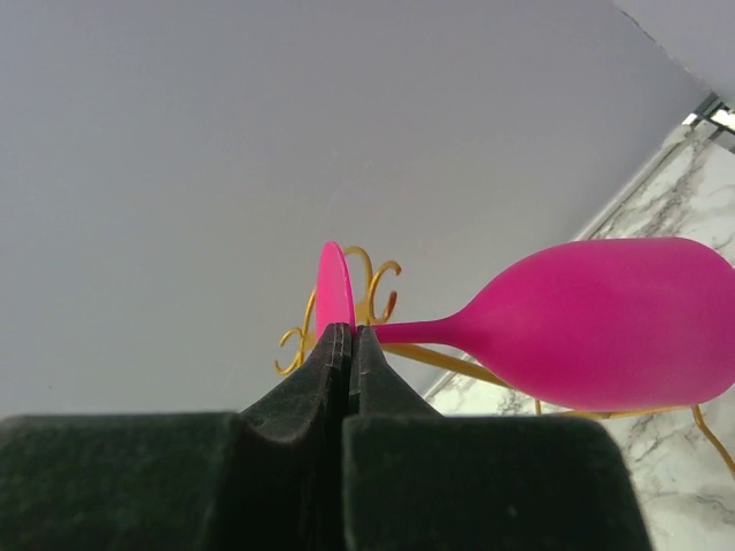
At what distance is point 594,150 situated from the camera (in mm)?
486

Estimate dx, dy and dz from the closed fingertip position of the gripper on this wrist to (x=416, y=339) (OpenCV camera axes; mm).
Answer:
(24, 5, 30)

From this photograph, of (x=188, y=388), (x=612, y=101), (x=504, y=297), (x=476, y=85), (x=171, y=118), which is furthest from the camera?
(x=188, y=388)

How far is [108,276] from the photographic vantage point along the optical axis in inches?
17.95

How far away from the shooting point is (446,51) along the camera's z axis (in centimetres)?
39.2

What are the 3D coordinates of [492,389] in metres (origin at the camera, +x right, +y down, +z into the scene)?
(0.161, 0.148, 0.597)

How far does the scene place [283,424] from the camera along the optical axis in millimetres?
72

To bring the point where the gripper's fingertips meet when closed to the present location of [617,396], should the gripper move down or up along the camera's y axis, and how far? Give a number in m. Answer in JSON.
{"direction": "down", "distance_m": 0.027}

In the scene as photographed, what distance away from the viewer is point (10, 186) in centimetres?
38.4

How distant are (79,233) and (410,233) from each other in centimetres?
33.2

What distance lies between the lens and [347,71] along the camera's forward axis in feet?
1.265

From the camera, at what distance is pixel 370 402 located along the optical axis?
0.083 meters

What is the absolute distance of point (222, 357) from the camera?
0.568 metres

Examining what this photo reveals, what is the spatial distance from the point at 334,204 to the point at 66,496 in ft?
1.459

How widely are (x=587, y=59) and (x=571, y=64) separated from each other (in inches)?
0.65

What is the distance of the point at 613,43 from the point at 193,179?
1.351 feet

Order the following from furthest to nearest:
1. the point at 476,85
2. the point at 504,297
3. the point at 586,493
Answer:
the point at 476,85 → the point at 504,297 → the point at 586,493

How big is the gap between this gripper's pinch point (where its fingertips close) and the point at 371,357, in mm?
39

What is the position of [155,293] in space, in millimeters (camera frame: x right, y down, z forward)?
(-232, 16, 483)

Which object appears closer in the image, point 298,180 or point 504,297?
point 504,297

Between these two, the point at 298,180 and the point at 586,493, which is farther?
the point at 298,180

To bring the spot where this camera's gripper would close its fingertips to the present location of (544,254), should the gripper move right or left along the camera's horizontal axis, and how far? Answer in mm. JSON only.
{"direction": "right", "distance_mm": 81}

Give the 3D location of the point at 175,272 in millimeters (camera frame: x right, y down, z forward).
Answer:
(-206, -6, 473)

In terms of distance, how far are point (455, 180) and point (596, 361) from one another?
1.095 ft

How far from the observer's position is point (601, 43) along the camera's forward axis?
1.359 feet

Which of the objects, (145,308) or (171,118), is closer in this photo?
(171,118)

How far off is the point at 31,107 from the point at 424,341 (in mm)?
373
